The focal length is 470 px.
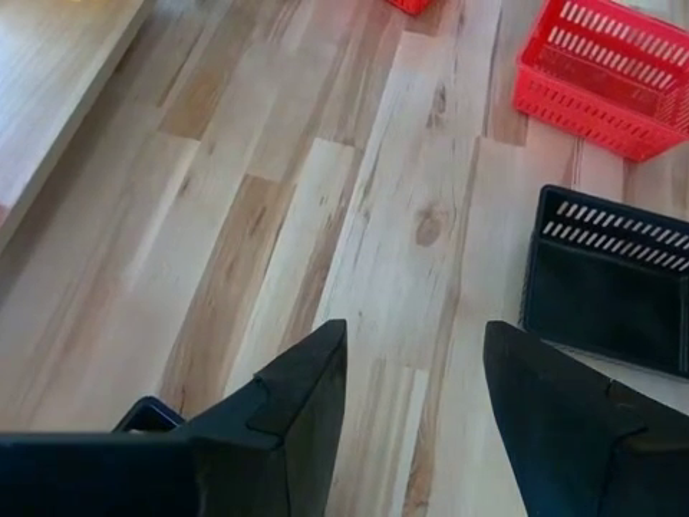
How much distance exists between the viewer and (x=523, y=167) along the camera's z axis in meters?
0.390

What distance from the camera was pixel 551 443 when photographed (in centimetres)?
7.1

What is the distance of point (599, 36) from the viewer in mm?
412

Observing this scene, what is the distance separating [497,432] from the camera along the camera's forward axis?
1.015 ft

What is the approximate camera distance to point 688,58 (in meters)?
0.387

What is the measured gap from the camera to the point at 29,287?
346 millimetres

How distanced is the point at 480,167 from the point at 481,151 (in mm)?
16

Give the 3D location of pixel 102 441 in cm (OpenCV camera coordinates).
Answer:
(-1.8, 1.3, 3.5)

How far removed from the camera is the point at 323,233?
365mm

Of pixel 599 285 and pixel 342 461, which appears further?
pixel 599 285

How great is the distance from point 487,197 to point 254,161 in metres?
0.194

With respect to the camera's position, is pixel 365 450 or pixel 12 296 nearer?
pixel 365 450

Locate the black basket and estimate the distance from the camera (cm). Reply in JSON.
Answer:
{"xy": [638, 293], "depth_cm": 34.7}

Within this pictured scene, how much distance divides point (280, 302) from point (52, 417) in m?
0.162

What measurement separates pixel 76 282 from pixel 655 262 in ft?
1.437

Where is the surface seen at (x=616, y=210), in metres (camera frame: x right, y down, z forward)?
(0.196, -0.035, 0.319)

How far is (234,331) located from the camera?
1.100 ft

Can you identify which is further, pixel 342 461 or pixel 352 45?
pixel 352 45

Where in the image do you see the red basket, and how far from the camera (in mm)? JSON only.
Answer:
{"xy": [620, 72], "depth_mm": 423}
